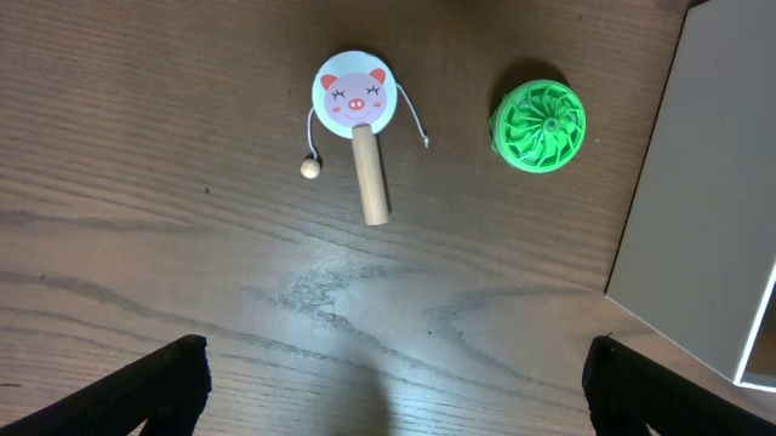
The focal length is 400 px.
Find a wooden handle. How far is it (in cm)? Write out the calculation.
Pixel: (365, 141)
Edges: (361, 127), (378, 224)
Apparent size = √((378 − 361)² + (224 − 127)²) = 98 px
Actual size ≈ 5.9 cm
Depth = focal length × actual size ÷ apparent size = 400 × 5.9 ÷ 98 = 24.1 cm
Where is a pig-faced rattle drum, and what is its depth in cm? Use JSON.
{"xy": [354, 85], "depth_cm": 22.8}
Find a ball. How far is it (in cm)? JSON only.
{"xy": [311, 167], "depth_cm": 23.9}
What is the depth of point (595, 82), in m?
0.241
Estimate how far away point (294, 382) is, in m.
0.273
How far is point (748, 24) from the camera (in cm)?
19.3
